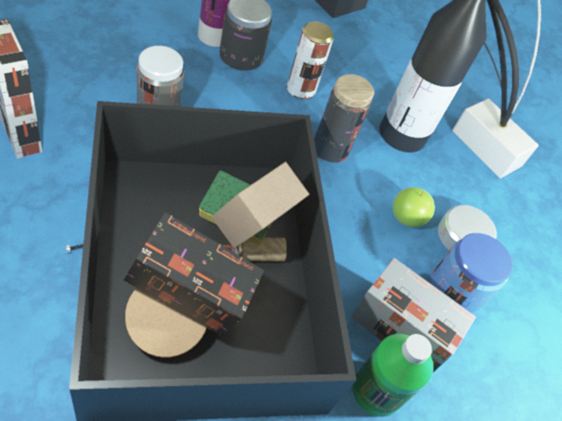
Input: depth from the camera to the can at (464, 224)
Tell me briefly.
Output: It's 95.0 cm away.
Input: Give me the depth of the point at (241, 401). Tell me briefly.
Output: 69.3 cm from the camera.
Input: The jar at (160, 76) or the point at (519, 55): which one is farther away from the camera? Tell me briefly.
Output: the point at (519, 55)
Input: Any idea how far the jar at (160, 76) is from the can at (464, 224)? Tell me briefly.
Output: I get 50.8 cm.
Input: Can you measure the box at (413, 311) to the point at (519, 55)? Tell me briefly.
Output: Straight line: 76.9 cm.
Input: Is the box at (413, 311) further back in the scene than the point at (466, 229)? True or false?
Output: false
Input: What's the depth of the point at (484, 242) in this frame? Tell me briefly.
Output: About 85.8 cm from the camera.
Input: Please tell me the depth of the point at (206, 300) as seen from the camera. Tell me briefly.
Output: That's 68.6 cm.
